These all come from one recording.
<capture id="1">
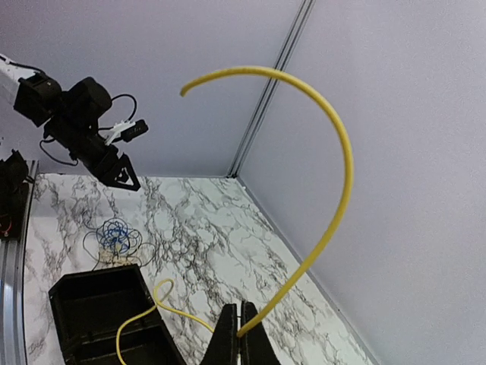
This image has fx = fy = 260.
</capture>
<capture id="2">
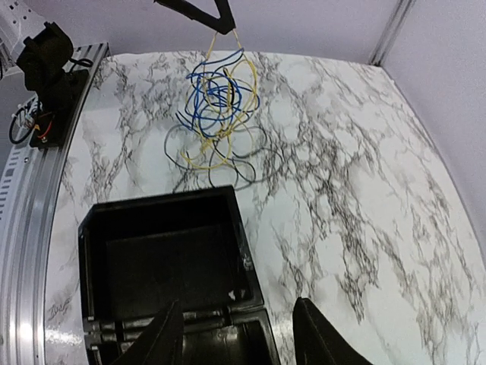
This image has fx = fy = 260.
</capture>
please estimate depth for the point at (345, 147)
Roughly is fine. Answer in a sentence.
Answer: The point at (345, 147) appears at a camera distance of 412 millimeters.
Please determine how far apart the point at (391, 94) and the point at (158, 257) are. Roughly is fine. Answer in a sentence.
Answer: distance from the point at (391, 94) to the point at (158, 257) is roughly 599 millimeters
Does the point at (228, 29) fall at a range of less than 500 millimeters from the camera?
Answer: Yes.
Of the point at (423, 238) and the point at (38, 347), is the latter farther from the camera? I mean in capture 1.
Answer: No.
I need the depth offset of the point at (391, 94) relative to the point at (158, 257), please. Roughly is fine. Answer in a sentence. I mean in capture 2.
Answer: Depth-wise, the point at (391, 94) exceeds the point at (158, 257) by 247 millimeters.
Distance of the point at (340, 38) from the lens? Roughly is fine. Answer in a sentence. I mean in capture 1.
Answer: The distance from the camera to the point at (340, 38) is 653 millimeters.
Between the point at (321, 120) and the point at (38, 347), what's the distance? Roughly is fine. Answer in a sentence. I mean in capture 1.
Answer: The vector from the point at (321, 120) to the point at (38, 347) has a length of 854 millimeters.
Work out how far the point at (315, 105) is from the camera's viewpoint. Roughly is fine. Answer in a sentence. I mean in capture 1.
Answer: The camera sees the point at (315, 105) at a depth of 739 millimeters.
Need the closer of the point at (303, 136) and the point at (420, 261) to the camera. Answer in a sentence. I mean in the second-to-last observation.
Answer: Comparing the point at (303, 136) and the point at (420, 261), the smaller distance from the camera belongs to the point at (420, 261).
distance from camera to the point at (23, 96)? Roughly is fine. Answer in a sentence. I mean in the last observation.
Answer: The point at (23, 96) sits 403 millimeters from the camera.
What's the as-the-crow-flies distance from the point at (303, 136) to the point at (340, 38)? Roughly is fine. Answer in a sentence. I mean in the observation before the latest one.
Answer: The point at (303, 136) and the point at (340, 38) sit about 326 millimeters from each other.
